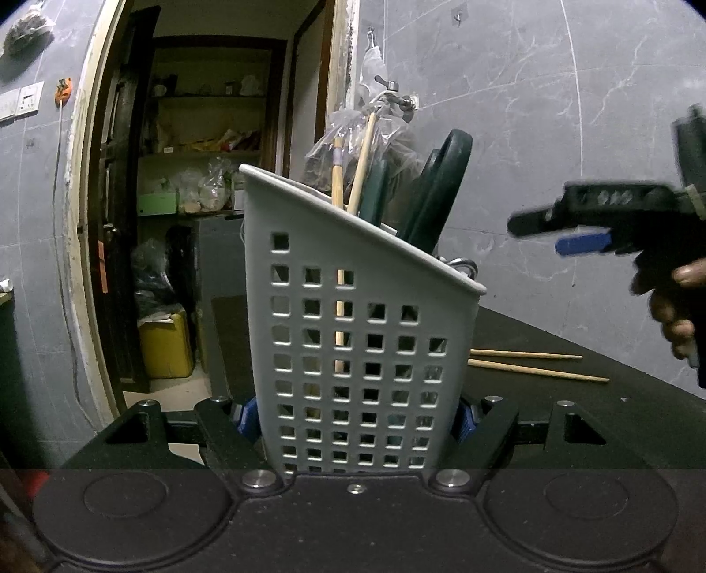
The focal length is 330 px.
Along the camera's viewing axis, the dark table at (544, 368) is fourteen inches out.
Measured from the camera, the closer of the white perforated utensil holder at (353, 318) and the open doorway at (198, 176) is the white perforated utensil holder.
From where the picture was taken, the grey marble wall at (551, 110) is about sixteen inches away.
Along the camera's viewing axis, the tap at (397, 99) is twenty-eight inches out.
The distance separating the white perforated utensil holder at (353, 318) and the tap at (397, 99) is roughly thirty-one inches.
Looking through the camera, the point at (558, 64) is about fourteen inches away.
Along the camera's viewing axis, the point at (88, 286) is twenty-six inches out.
